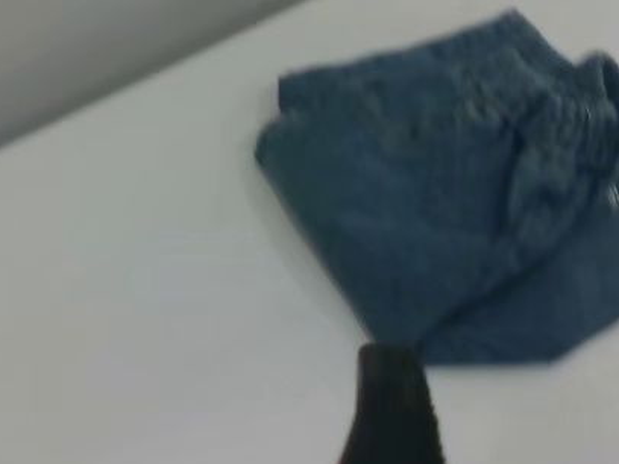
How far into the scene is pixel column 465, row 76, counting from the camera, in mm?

Approx. 770 mm

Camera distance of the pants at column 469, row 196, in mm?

Approx. 716 mm

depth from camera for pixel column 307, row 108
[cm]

Approx. 77.3 cm

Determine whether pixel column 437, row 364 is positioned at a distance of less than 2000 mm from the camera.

Yep

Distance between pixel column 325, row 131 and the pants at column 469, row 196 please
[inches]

Approx. 5.1 in

